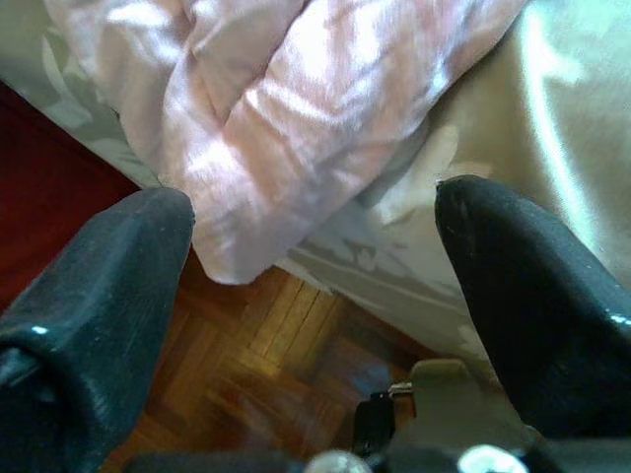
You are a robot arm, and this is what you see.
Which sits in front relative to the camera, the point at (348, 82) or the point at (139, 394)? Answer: The point at (139, 394)
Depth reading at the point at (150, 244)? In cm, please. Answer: Around 7 centimetres
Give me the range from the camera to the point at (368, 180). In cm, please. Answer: Around 12 centimetres
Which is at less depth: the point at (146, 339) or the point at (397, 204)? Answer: The point at (146, 339)
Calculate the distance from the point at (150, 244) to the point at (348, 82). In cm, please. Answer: Around 6 centimetres
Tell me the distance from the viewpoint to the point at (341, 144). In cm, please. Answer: Around 11 centimetres
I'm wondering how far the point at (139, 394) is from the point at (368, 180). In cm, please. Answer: Around 8 centimetres
